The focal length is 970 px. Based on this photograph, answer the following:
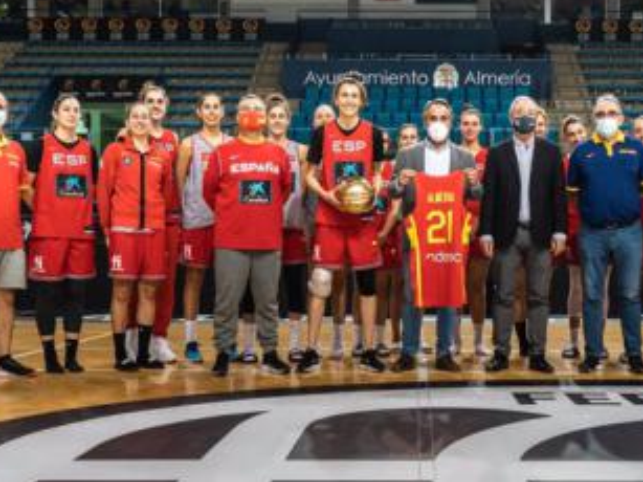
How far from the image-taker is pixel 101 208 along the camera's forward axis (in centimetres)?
609

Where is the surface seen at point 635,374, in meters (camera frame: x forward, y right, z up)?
(5.59, 1.86, -0.79)

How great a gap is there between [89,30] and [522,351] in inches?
772

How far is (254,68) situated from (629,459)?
1957cm

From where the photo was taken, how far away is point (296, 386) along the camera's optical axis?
517 cm

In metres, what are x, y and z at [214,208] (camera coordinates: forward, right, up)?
(5.73, -0.61, 0.19)

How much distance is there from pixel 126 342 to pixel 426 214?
2.11 m

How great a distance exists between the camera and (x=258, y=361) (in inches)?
250

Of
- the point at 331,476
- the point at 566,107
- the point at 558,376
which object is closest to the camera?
the point at 331,476

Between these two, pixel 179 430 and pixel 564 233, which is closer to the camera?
pixel 179 430

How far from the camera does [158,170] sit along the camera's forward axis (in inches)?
240

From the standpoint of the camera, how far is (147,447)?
12.0 feet

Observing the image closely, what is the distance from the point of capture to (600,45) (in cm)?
2251

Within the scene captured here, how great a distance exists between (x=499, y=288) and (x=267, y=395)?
5.46 ft

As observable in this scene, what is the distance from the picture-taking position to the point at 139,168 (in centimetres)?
608

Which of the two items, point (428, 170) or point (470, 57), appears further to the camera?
point (470, 57)

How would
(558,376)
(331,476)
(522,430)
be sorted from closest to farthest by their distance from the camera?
1. (331,476)
2. (522,430)
3. (558,376)

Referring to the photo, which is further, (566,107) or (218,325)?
(566,107)

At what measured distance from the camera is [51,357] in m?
5.99

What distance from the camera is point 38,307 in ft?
19.9

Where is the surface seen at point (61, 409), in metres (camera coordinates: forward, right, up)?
(4.57, -1.18, -0.78)

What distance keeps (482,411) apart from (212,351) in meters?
3.38

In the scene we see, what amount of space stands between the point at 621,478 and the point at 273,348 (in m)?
3.00
